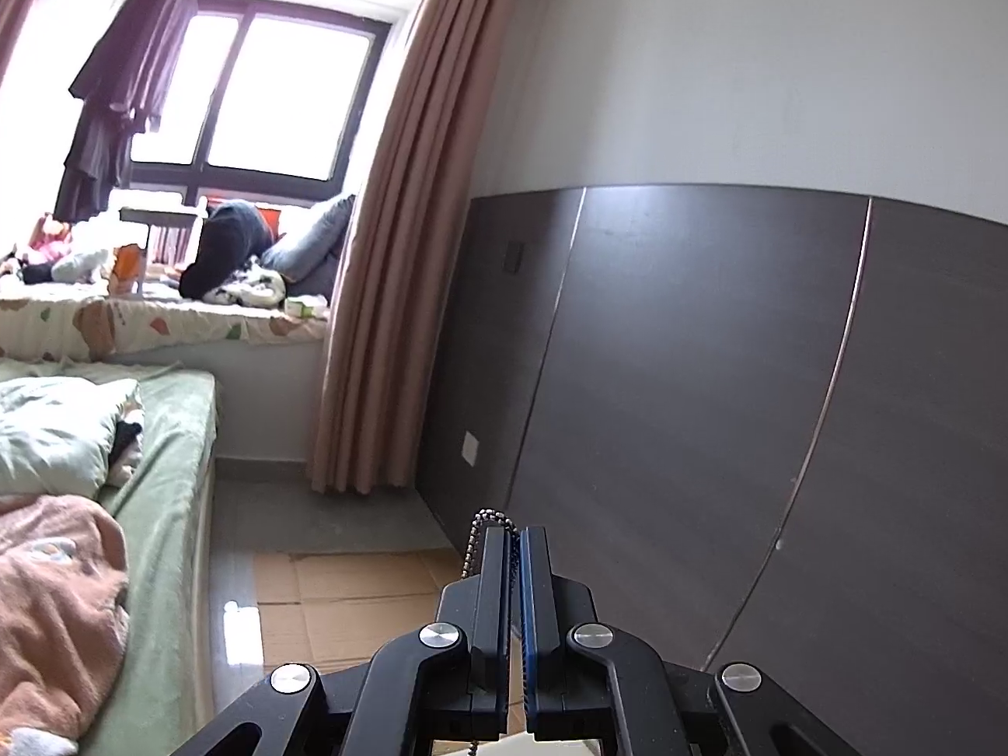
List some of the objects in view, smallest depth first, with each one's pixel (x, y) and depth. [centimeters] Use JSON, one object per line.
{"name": "dark hanging clothes", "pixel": [236, 231], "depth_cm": 159.7}
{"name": "gray pillow", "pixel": [296, 254], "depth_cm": 168.2}
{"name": "gray pillow", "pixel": [321, 281], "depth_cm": 168.4}

